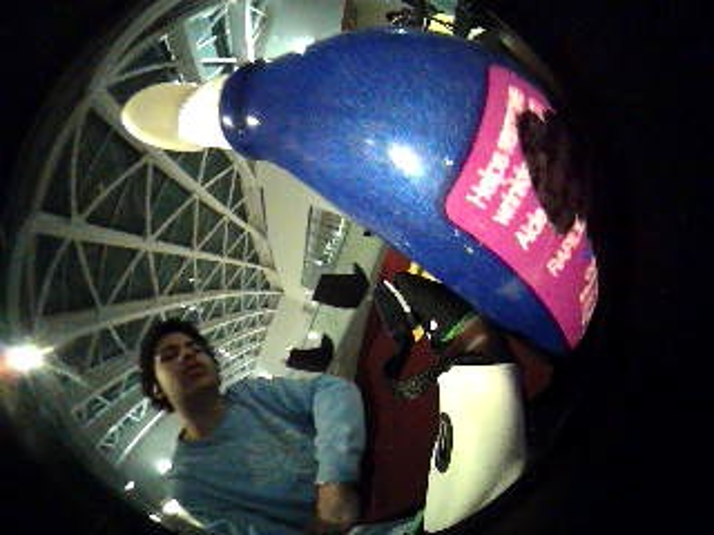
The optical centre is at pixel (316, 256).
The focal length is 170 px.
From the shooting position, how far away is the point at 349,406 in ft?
0.851

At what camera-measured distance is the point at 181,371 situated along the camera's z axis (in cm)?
29.3

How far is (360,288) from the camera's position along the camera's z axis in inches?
74.16

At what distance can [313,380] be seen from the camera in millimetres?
368

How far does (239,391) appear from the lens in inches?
15.78

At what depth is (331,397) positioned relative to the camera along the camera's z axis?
29.1cm

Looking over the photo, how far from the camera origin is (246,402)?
36.1cm
